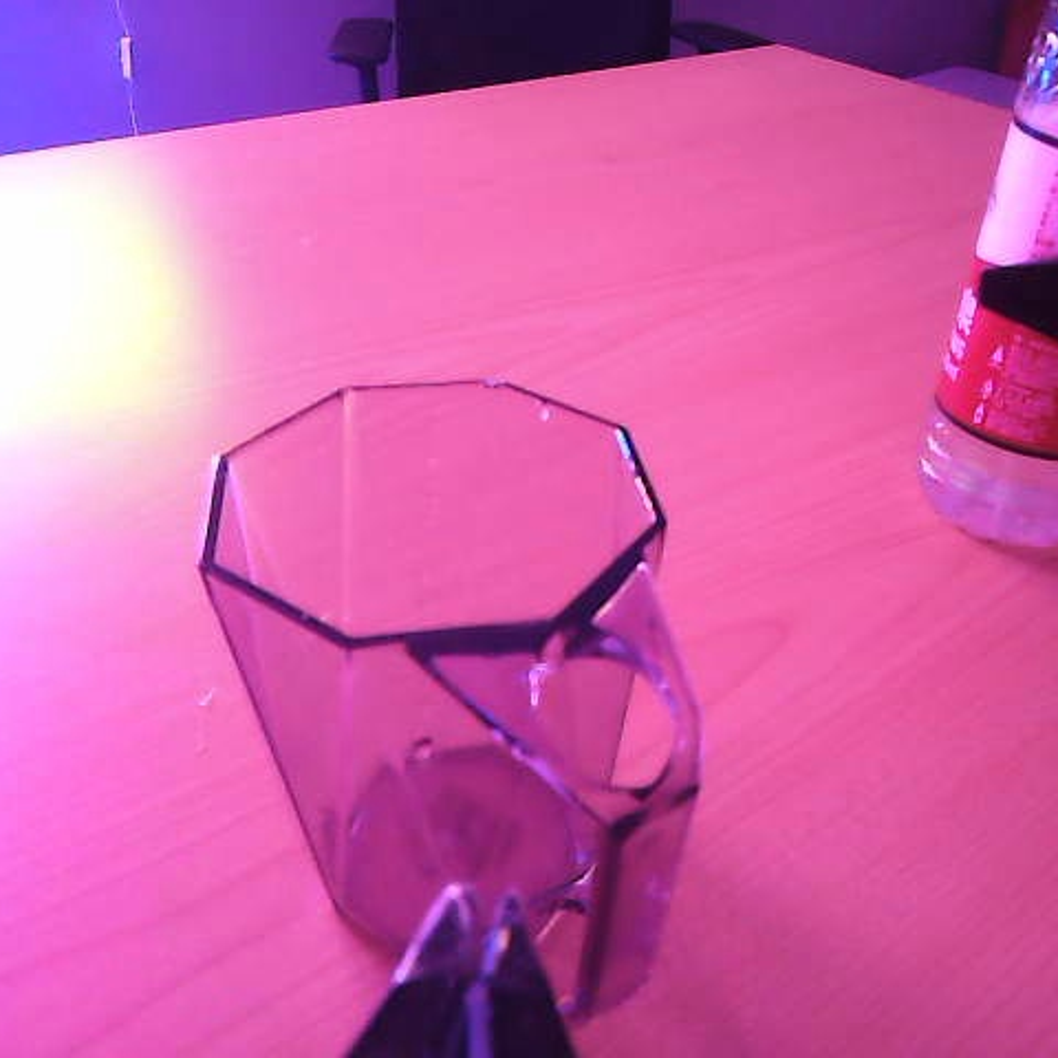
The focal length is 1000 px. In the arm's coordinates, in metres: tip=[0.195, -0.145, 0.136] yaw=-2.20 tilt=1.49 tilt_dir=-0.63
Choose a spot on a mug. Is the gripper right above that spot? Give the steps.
Mug: pixel (457, 640)
Spot straight below the gripper: below the image
Offset right in the image ≈ -0.011 m
Offset up in the image ≈ 0.055 m
Image right, in the arm's axes = (cos(yaw), sin(yaw)) = (cos(-2.20), sin(-2.20)) = (-0.589, -0.808)
Image up, in the arm's axes = (-sin(yaw), cos(yaw)) = (0.808, -0.589)
Move = offset right × image right + offset up × image up = -0.011 × (-0.589, -0.808) + 0.055 × (0.808, -0.589) = (0.051, -0.024) m
New position = tip + move = (0.195, -0.145) + (0.051, -0.024) = (0.246, -0.169) m
Distance to move = √(0.051² + (-0.024)²) = 0.056 m
Lined up (within 0.02 m)? 0.056 ≥ 0.02, so no
